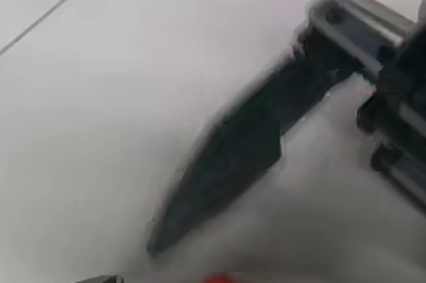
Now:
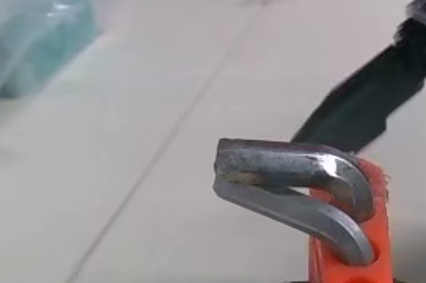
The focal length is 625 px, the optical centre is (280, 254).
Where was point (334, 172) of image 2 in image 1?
moved
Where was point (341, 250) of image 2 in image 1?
moved
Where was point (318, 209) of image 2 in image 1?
moved
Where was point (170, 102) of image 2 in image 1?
out of view
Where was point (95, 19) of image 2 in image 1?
out of view
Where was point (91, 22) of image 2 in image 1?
out of view
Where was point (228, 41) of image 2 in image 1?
out of view
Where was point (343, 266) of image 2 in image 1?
moved
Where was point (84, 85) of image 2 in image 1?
out of view
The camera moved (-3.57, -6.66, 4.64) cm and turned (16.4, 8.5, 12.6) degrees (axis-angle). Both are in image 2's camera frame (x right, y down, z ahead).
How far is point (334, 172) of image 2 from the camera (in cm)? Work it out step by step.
In image 1: it moved, so can't triangulate
Depth by eye ≈ 7.1 cm
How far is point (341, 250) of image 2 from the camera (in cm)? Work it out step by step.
In image 1: it moved, so can't triangulate
Depth by eye ≈ 7.2 cm
